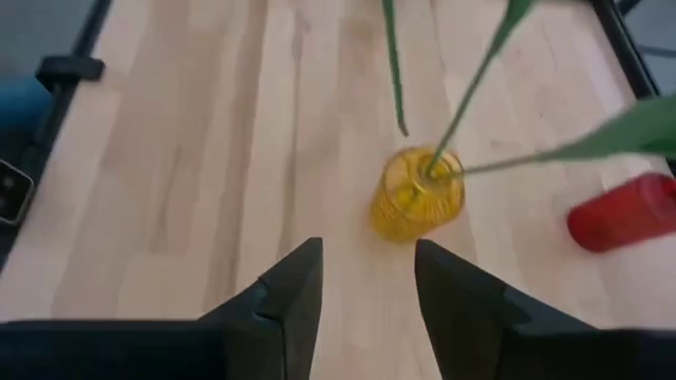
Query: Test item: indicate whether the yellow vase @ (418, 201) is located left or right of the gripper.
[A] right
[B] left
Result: [A]
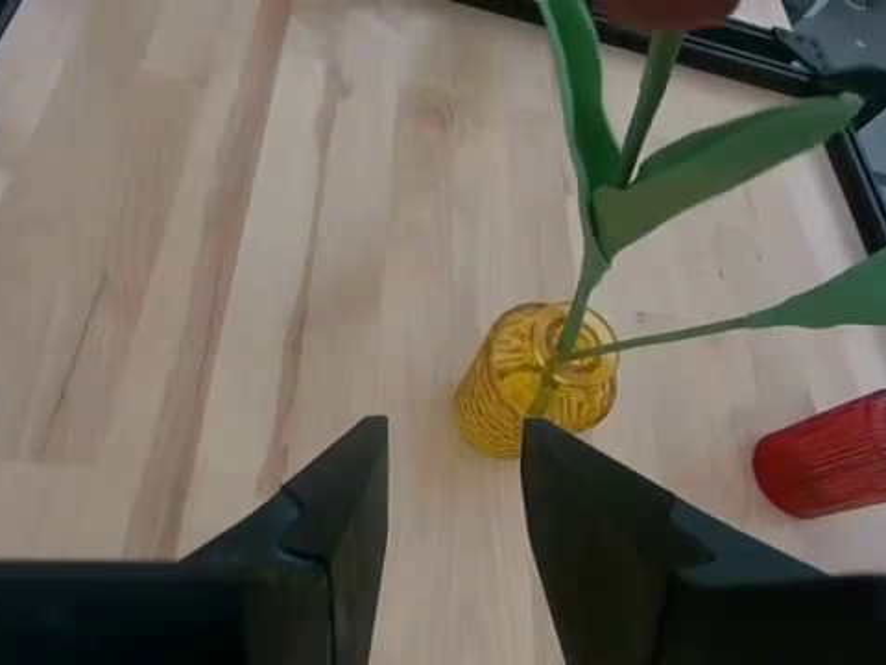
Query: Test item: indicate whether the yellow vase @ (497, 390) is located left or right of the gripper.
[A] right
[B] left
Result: [A]
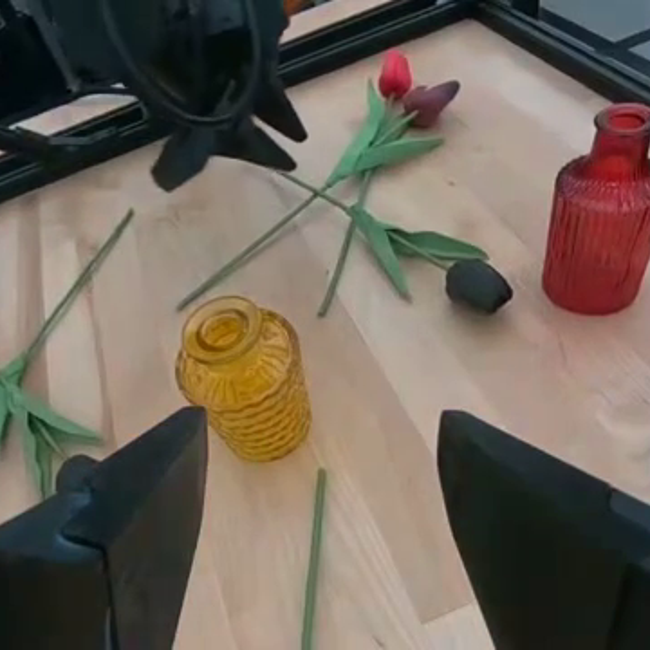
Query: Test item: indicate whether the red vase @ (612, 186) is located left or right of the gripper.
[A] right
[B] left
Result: [A]
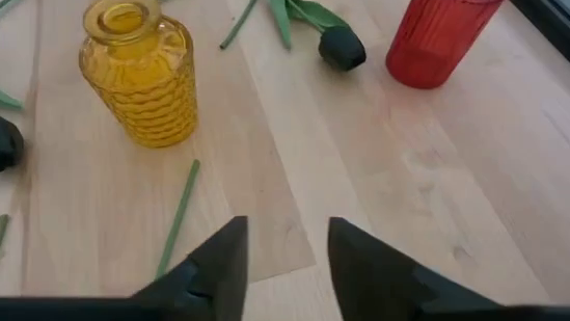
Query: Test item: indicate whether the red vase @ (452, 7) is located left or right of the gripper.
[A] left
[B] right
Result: [B]
